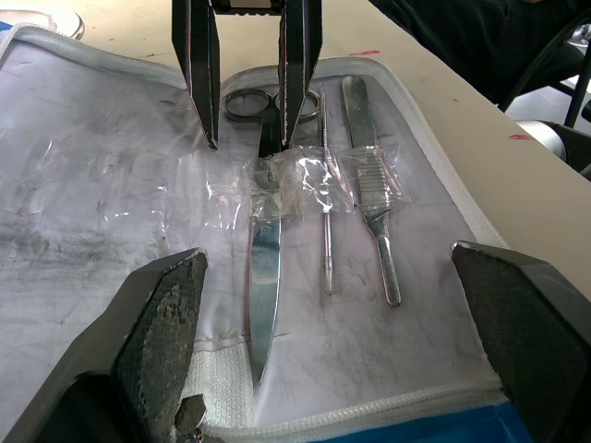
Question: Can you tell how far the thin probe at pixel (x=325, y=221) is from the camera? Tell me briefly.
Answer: The depth is 115 mm.

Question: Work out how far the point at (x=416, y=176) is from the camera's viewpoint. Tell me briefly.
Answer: Somewhere near 126 mm.

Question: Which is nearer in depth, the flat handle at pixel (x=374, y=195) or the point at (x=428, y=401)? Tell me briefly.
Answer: The point at (x=428, y=401) is closest.

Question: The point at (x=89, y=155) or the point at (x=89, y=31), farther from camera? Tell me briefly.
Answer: the point at (x=89, y=31)

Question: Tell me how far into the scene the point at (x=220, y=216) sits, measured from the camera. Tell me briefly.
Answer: Close to 116 mm.

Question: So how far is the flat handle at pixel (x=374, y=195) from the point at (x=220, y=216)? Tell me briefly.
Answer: Just about 51 mm.

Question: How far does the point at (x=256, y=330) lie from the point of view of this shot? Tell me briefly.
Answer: Roughly 91 mm.

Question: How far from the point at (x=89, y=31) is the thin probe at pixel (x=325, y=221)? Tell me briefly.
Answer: I get 278 mm.

